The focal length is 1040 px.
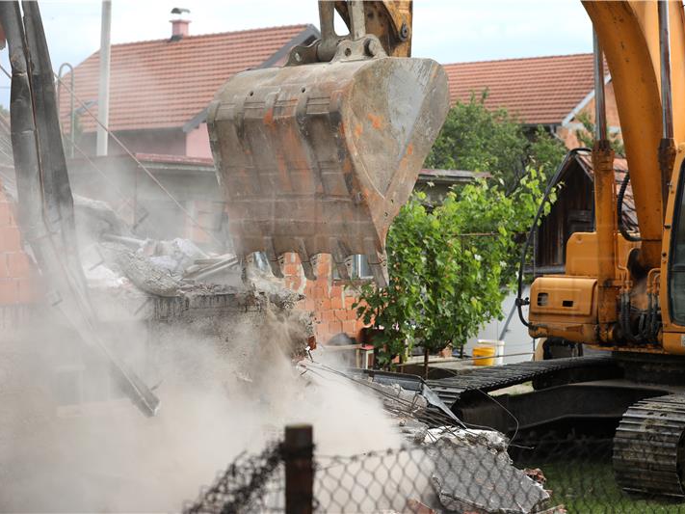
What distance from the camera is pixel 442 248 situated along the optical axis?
11.4 meters

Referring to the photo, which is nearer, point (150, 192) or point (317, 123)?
point (317, 123)

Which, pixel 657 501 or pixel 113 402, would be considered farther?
pixel 657 501

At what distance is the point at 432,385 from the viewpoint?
8860mm

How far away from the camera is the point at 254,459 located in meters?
4.23

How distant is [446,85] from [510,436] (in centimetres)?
405

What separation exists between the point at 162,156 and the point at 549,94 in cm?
2058

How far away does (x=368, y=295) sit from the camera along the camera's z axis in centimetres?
1116

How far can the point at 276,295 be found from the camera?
6743mm

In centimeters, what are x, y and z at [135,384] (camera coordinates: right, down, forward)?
(-107, 66, 542)

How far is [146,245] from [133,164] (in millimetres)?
6764

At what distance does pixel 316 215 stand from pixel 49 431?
1820 mm

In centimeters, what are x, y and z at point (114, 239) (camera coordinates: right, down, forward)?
(-151, -11, 691)

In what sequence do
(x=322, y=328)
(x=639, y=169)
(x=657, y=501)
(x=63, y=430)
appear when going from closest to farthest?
(x=63, y=430) → (x=657, y=501) → (x=639, y=169) → (x=322, y=328)

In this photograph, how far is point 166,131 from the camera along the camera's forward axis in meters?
25.0

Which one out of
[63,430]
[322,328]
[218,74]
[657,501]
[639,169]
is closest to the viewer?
[63,430]

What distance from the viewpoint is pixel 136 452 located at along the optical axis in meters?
5.66

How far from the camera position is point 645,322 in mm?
8671

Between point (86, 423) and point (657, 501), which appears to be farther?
point (657, 501)

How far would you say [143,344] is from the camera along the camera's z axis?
5.93m

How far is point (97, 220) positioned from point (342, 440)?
2.26 meters

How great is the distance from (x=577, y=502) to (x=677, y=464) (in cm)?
78

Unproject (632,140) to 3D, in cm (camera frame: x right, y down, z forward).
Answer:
(239, -96, 858)
